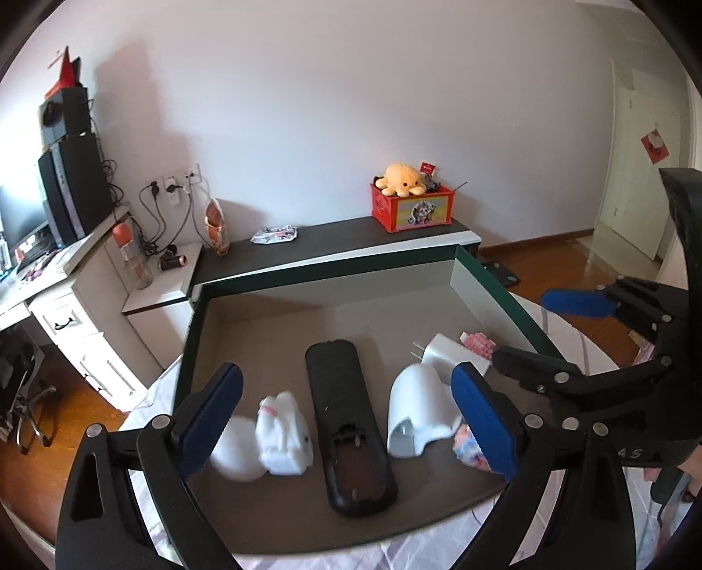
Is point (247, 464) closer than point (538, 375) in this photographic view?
No

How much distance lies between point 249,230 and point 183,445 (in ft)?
3.90

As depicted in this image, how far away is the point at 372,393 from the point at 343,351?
4.5cm

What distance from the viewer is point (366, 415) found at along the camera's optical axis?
179mm

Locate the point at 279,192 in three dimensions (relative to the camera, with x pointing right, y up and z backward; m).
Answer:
(-0.280, 0.413, -1.086)

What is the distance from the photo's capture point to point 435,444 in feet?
0.55

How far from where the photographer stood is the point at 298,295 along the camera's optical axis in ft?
0.90

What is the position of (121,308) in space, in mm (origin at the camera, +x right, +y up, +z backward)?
(-826, -76, -747)

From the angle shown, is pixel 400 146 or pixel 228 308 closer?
pixel 228 308

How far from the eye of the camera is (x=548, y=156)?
1328 mm

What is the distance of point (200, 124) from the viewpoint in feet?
2.66

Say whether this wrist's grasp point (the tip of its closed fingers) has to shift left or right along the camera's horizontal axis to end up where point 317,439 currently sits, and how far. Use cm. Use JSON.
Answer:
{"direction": "left", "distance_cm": 2.0}

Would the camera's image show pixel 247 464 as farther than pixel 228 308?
No

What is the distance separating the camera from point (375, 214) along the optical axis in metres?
1.23

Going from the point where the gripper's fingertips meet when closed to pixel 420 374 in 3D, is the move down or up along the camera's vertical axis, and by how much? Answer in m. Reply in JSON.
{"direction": "down", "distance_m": 0.022}

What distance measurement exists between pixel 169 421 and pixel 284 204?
115.5 cm

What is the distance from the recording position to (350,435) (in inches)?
6.53

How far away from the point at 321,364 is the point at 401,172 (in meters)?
0.97

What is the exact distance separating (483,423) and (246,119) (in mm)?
1152

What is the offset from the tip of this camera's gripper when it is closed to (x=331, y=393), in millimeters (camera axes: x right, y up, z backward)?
(-10, -46, -67)

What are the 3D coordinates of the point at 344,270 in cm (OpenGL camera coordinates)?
(0.0, 1.8, -27.3)

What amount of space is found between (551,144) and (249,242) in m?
2.04

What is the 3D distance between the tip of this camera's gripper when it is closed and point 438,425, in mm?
70

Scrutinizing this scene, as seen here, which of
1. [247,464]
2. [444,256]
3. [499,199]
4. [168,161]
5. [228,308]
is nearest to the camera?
[247,464]

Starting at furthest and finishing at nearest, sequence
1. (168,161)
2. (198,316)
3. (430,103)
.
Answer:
1. (430,103)
2. (168,161)
3. (198,316)

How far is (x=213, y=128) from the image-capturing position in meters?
0.84

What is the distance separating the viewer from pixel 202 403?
0.08 m
